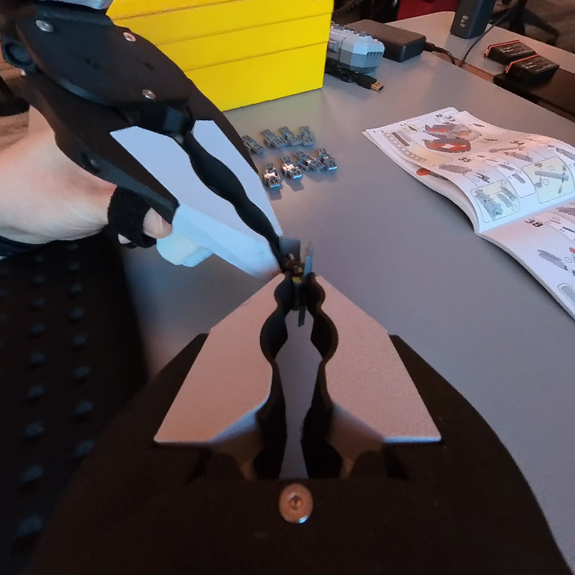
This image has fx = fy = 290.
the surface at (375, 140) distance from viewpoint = 0.324 m.
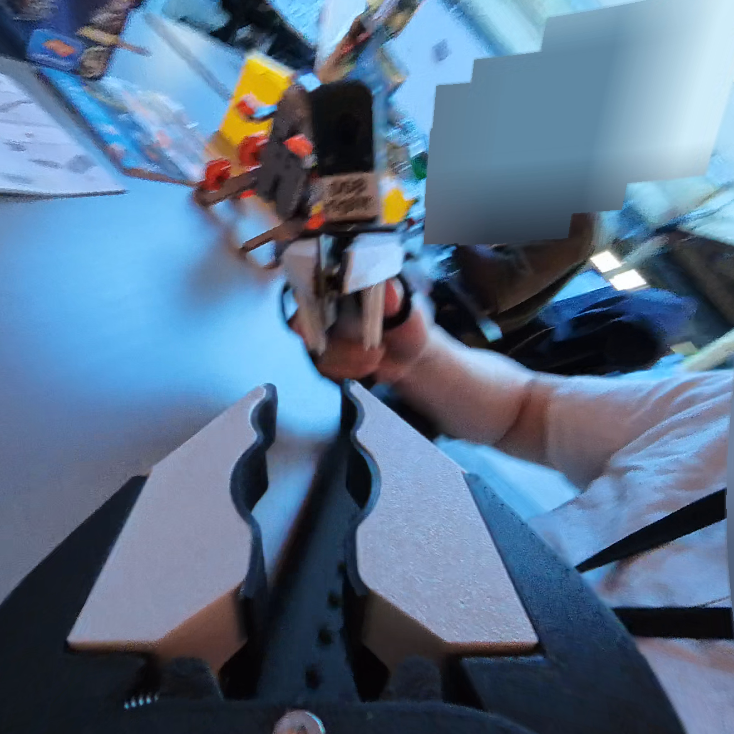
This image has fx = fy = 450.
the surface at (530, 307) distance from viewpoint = 1.208 m.
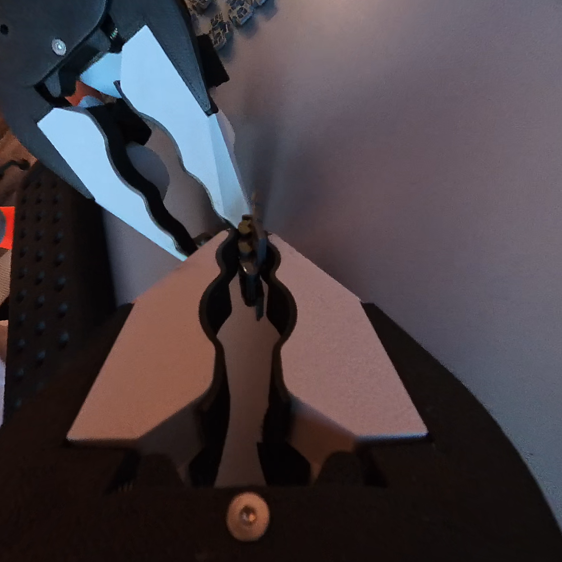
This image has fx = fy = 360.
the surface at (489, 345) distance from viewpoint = 0.128 m.
